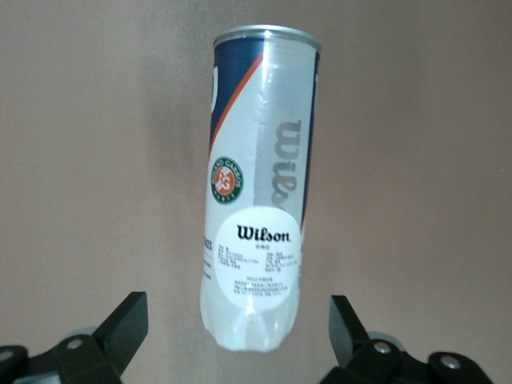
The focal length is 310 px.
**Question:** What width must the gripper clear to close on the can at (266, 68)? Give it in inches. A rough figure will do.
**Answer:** Roughly 3 in.

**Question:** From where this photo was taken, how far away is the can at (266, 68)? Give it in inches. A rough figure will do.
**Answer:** That's 7 in.

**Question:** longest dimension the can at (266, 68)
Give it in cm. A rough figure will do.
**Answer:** 21 cm, roughly.

